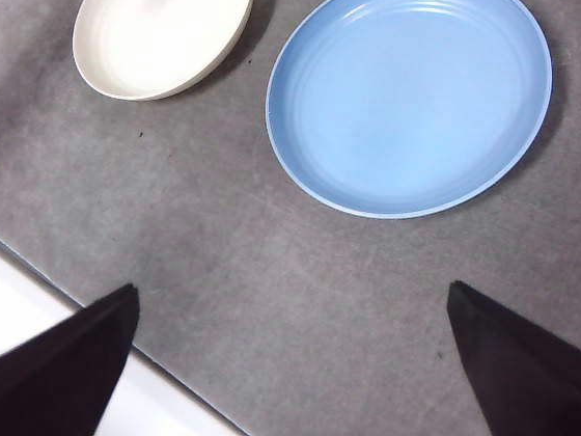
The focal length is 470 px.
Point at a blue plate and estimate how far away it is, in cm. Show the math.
Location: (408, 92)
Edge pixels: (270, 138), (546, 46)
Apparent size = √((546 − 270)² + (138 − 46)²) = 291 px
Physical size ≈ 19.8 cm
Depth = focal length × physical size / apparent size = 470 × 19.8 / 291 = 32.0 cm
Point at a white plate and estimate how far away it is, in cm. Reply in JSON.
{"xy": [164, 12], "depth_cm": 46.9}
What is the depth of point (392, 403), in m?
0.29
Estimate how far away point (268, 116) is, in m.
0.36
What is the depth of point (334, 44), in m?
0.39
